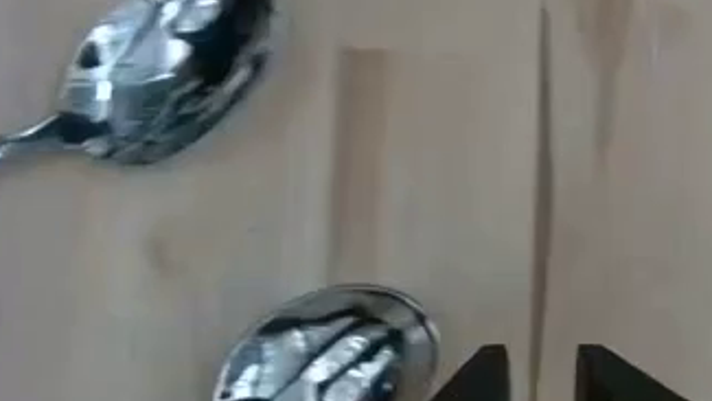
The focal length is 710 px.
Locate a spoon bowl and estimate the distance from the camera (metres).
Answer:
(318, 373), 0.130 metres

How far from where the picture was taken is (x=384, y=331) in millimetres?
126

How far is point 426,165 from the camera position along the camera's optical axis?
5.97 inches

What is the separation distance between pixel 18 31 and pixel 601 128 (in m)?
0.13

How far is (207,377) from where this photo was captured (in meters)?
0.15

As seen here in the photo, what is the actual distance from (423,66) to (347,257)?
0.144 ft

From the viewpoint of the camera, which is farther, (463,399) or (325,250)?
(325,250)

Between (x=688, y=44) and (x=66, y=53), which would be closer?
(x=688, y=44)

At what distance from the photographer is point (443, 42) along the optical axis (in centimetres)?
15.6

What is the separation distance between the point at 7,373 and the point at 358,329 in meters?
0.08

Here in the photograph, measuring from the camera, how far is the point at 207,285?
154 millimetres

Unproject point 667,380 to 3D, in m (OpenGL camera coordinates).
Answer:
(0.064, -0.037, -0.136)

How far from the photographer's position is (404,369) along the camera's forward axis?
12.6cm

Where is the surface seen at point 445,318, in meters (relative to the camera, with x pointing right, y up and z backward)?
(0.019, -0.024, -0.145)

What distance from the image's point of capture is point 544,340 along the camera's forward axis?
0.463ft

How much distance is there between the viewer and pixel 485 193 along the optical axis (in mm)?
149

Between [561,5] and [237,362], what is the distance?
100mm
